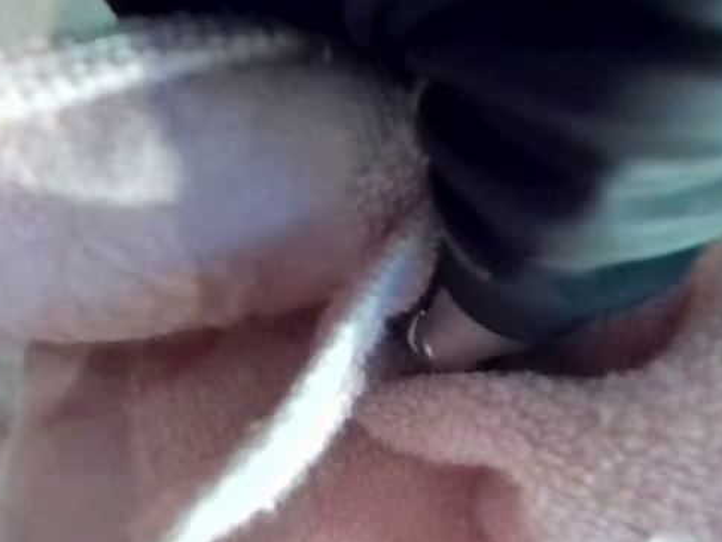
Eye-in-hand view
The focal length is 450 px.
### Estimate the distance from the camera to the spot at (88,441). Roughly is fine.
Roughly 107 mm from the viewpoint.

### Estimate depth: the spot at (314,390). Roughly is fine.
Roughly 85 mm.

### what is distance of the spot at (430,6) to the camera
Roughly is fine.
Looks like 63 mm.

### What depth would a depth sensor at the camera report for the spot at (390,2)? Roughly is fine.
The camera is 66 mm from the spot at (390,2).

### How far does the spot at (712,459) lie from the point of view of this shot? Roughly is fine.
The camera is 79 mm from the spot at (712,459).

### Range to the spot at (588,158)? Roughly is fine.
56 mm, roughly.

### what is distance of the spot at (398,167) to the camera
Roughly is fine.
80 mm, roughly.

